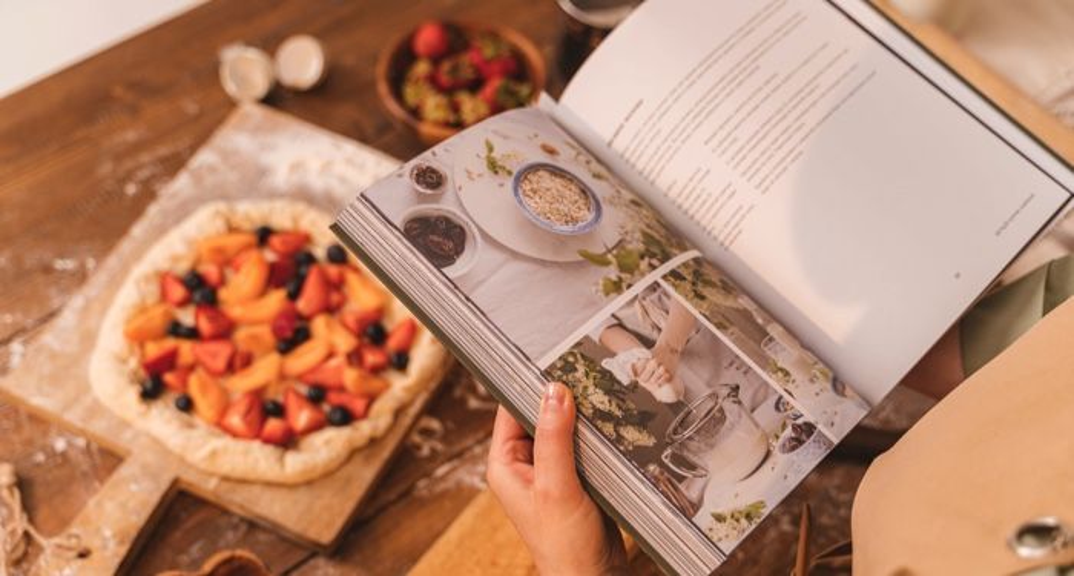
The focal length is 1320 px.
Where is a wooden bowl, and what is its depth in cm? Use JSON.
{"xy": [404, 59], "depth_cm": 110.5}
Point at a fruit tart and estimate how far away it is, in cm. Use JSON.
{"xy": [258, 344], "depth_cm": 99.4}
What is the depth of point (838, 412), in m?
0.77
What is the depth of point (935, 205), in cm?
77.3
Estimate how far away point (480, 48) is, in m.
1.11
